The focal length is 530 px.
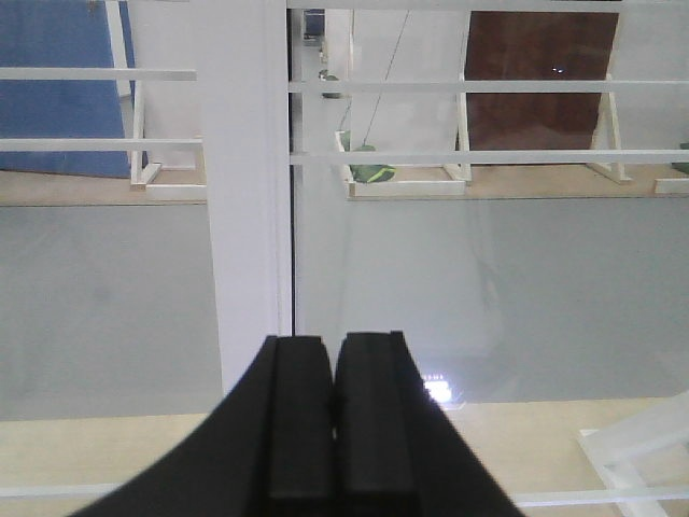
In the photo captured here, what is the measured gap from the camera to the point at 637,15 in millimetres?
472

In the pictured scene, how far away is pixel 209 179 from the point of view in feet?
1.608

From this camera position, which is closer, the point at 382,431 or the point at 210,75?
the point at 382,431

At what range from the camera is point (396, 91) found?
50.1cm

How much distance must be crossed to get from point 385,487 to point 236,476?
0.065 ft

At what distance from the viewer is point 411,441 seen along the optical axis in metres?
0.080

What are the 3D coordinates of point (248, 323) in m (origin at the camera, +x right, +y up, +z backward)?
(-0.090, -0.094, -0.570)

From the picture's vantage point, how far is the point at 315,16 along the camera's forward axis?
0.463 meters

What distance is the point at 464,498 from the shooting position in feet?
0.227

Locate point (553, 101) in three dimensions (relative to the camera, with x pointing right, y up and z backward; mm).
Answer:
(207, 125, -501)

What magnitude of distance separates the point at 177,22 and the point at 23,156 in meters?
0.195

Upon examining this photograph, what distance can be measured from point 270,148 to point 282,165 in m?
0.021

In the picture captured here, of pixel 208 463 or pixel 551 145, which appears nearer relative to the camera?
pixel 208 463

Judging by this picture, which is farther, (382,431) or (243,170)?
(243,170)

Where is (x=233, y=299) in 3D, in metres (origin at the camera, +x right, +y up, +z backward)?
(-0.103, -0.066, -0.550)

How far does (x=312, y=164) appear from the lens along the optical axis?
0.518 meters

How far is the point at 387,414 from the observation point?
3.37 inches

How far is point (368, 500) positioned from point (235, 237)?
462 mm

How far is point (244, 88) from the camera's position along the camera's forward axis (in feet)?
1.495

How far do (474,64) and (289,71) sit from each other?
16.8cm
